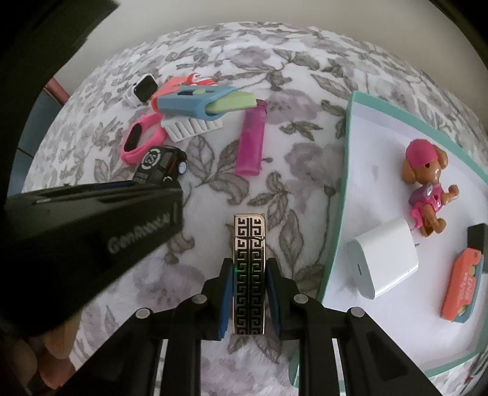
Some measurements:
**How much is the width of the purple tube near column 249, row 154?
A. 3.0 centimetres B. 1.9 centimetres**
B. 1.9 centimetres

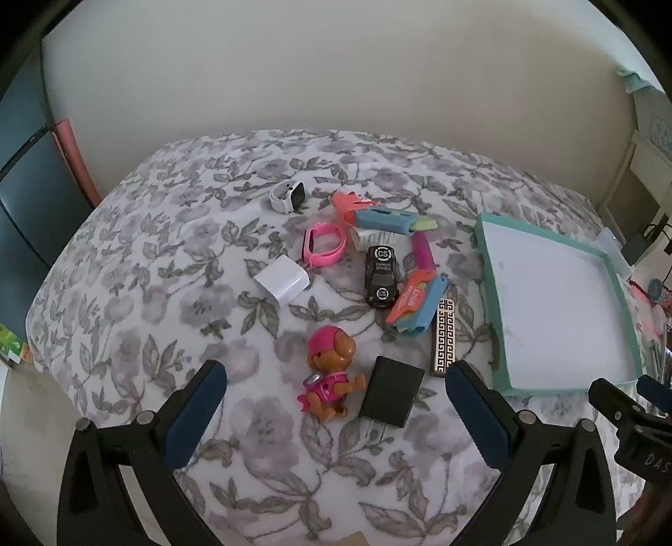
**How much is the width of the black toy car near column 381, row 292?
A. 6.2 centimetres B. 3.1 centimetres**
B. 3.1 centimetres

